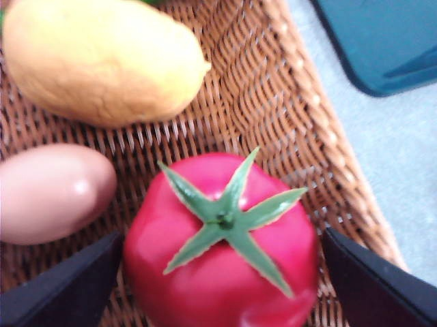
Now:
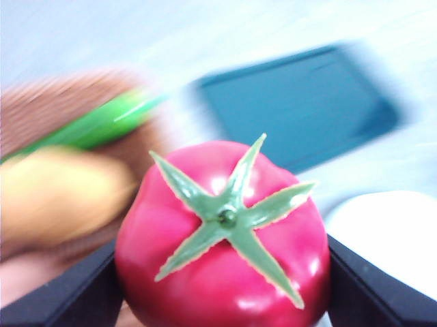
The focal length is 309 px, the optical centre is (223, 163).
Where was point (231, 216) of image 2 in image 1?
moved
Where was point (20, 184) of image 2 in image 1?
[86, 14]
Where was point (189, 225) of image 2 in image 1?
moved
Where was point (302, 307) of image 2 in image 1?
moved
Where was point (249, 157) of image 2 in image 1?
moved
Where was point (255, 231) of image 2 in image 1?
moved
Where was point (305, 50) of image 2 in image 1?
out of view
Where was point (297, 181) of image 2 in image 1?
moved
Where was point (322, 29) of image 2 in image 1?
out of view
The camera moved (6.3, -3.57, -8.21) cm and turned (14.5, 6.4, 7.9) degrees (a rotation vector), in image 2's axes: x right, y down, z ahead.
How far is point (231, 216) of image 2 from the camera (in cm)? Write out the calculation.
Same point in image 1: it moved, so can't triangulate
Depth by eye ≈ 10.1 cm
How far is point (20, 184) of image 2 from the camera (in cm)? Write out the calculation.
Same point in image 1: (86, 14)
Lens distortion: small
Corrected for the turn = (86, 14) rotated by (-14.5, -6.4, -7.9) degrees = (41, 117)
Shift in y = 117 - 184 = -67 px
Pixels from centre = 117 - 163 = -46 px
Depth = (focal length × move down - pixels from centre × move ahead) / shift = (309 × (-3.57) - (-46) × (-8.21)) / (-67) = (-1103.13 - 377.66) / (-67) = -1480.79 / (-67) = 22.1 cm
